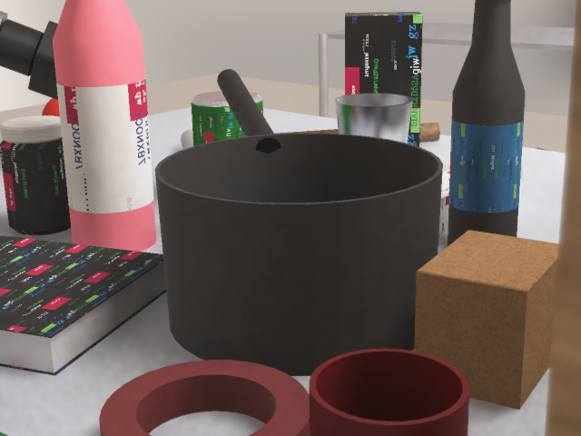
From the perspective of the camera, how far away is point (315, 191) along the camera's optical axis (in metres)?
0.732

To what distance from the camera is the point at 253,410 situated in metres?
0.521

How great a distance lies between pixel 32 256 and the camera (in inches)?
28.10

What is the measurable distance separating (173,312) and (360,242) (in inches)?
5.88

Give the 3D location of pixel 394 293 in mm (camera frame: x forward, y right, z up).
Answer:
(573, 67, -49)

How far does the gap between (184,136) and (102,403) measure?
65.0 centimetres

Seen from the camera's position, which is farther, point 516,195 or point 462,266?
point 516,195

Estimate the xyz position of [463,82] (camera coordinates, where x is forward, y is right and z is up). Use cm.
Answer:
(74.2, 14.3, 11.2)

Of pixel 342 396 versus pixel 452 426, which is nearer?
pixel 452 426

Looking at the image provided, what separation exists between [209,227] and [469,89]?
0.290 metres

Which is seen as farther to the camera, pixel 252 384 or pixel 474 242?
pixel 474 242

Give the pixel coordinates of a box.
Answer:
(489, 312)

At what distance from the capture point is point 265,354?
1.864 feet

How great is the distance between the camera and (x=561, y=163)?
42.25 inches

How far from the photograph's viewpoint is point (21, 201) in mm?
837

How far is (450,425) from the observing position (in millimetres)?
376

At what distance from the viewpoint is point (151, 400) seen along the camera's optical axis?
506 millimetres

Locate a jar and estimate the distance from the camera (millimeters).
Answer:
[34, 175], 829 millimeters

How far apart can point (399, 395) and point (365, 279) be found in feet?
0.427
